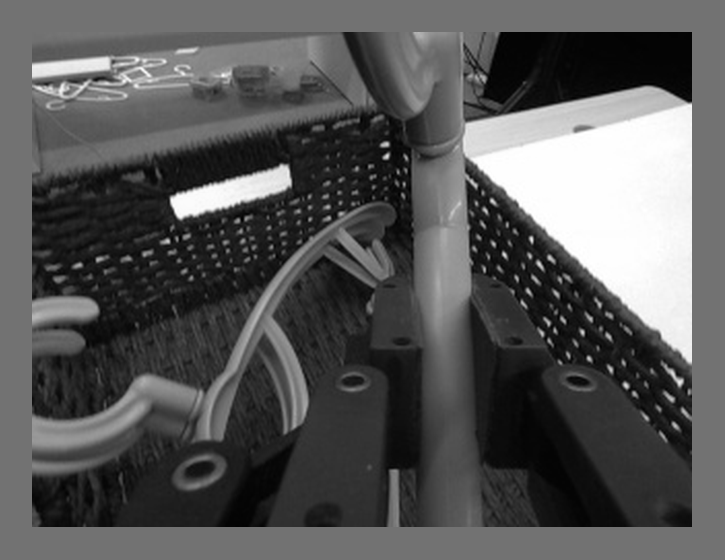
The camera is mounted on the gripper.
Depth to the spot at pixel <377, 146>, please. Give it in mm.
340 millimetres

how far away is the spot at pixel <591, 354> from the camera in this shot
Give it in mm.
230 millimetres

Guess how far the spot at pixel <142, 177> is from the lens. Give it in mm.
272 millimetres

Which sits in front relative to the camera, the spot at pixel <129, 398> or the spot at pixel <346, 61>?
The spot at pixel <129, 398>

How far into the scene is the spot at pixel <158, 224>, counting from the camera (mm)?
293 millimetres

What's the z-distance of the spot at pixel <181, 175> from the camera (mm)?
282 millimetres

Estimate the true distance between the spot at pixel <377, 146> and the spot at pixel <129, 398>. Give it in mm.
241 millimetres

